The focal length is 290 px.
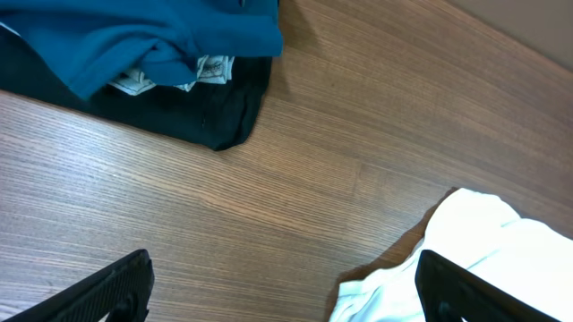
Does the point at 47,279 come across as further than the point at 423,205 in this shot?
No

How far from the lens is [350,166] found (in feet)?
1.132

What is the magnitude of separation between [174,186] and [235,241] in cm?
8.3

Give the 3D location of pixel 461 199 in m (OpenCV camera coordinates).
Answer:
(0.232, 0.051, 0.383)

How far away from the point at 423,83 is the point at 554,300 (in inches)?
14.16

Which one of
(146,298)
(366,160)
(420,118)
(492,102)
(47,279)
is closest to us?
(146,298)

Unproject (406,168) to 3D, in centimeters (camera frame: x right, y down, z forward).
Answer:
(15.2, 0.9, 36.8)

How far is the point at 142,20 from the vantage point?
0.187 metres

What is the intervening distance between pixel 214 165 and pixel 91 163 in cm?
11.2

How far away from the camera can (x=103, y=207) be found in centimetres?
26.6

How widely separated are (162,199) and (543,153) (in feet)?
1.776

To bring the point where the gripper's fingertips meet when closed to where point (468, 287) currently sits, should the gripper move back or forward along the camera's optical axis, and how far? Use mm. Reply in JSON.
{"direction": "back", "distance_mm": 26}

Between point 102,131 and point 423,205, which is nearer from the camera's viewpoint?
point 102,131

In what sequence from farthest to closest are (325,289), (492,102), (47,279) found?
(492,102)
(325,289)
(47,279)

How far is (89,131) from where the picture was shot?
272 mm

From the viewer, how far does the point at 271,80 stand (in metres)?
0.332

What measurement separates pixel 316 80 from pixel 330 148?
8.4 cm

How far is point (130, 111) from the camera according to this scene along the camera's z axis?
0.257 metres

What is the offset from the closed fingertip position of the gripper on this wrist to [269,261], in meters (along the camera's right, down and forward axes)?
(-0.018, 0.070, 0.208)

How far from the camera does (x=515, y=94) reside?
0.441 meters

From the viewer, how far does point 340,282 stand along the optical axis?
322 mm

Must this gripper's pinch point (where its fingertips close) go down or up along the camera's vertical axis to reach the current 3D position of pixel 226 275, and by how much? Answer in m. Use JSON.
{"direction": "down", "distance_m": 0.079}

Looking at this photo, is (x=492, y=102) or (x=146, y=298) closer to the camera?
(x=146, y=298)

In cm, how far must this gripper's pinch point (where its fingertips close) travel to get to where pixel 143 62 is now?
17.5

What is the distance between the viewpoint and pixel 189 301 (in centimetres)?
27.6

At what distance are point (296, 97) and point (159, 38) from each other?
0.572 ft

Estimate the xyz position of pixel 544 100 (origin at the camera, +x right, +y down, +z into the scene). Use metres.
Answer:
(0.412, -0.098, 0.459)
